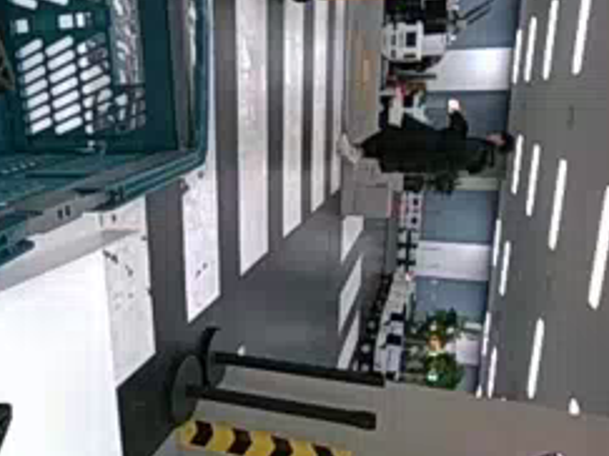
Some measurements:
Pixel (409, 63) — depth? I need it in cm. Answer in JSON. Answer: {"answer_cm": 969.2}
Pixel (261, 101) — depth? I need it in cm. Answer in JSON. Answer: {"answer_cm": 338.2}
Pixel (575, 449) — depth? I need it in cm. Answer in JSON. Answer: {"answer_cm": 254.1}
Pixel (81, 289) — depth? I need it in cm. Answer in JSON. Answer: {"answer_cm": 48.4}
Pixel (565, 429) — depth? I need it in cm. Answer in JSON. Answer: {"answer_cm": 268.0}
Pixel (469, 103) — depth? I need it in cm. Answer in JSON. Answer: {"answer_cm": 1396.8}
